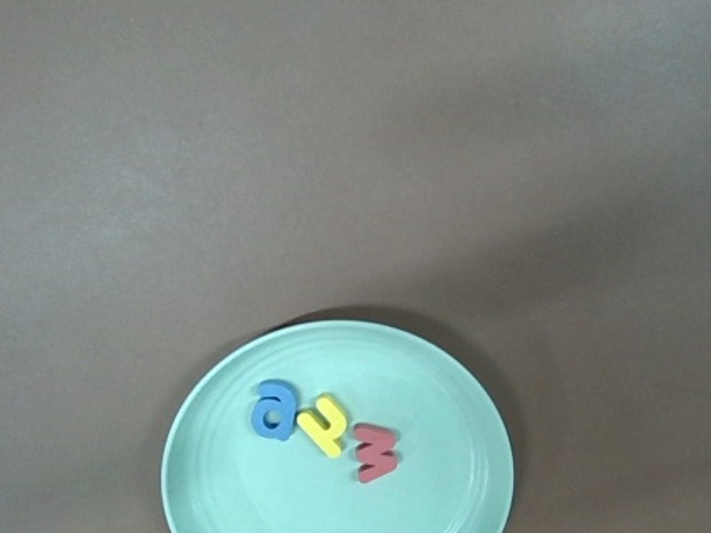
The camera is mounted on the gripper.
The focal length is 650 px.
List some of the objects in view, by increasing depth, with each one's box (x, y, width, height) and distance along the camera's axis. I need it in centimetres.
1. yellow letter: [297, 394, 50, 64], 37.0 cm
2. blue letter: [251, 380, 46, 62], 37.2 cm
3. red letter: [354, 423, 45, 60], 38.0 cm

